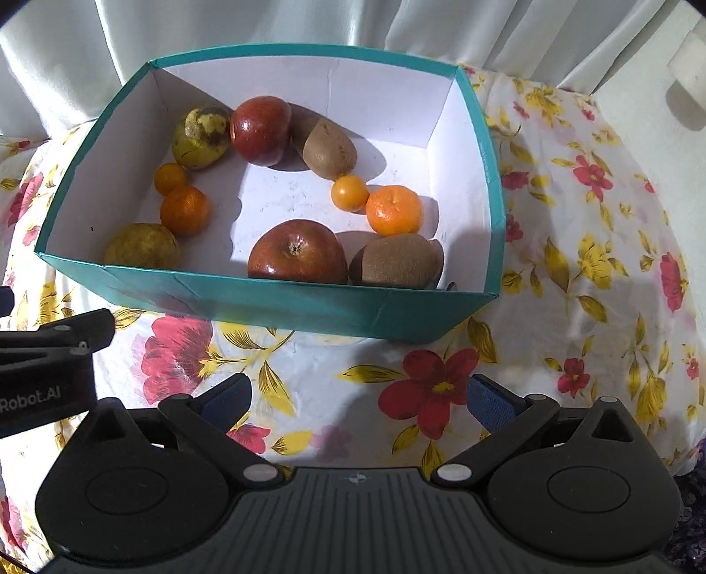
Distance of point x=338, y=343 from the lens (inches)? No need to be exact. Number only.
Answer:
9
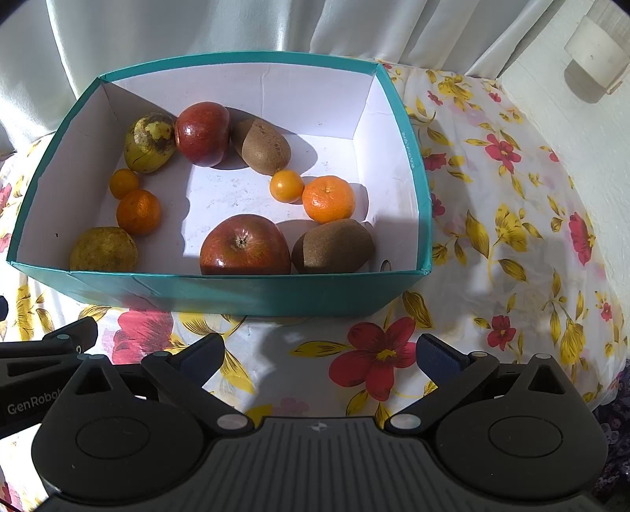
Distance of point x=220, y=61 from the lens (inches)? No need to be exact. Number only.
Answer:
8
